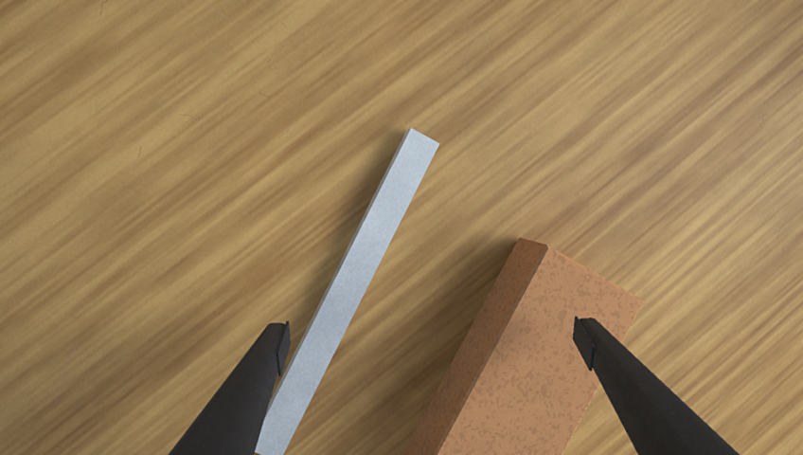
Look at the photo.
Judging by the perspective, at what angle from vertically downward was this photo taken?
12°.
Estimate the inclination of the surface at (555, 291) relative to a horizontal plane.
0°.
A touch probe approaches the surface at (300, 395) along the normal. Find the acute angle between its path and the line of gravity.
0°.
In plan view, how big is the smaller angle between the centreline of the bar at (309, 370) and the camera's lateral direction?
63°.
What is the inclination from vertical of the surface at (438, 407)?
0°.
